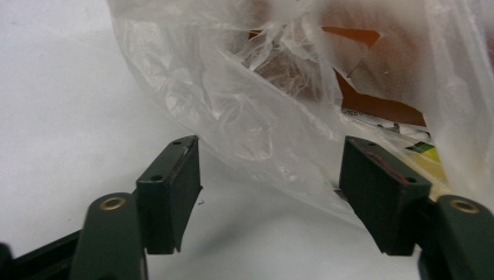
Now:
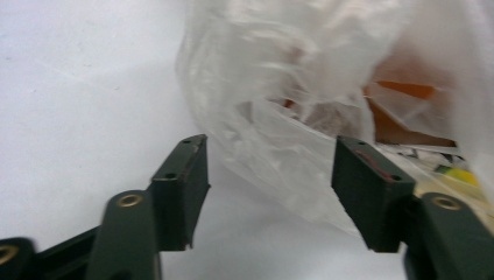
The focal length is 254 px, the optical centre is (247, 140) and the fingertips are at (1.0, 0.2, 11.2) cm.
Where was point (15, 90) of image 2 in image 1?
[22, 54]
